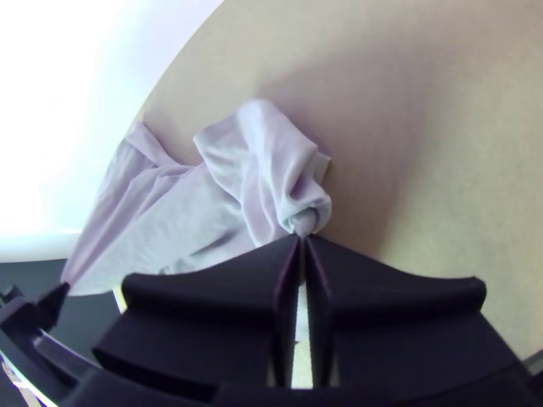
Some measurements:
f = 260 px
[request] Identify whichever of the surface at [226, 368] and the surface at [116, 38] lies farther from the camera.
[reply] the surface at [116, 38]
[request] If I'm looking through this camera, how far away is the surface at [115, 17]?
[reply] 281 millimeters
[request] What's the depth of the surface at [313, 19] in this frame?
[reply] 227 millimeters
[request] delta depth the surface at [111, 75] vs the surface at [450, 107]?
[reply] 231 millimeters
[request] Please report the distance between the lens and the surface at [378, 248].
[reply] 210 millimeters
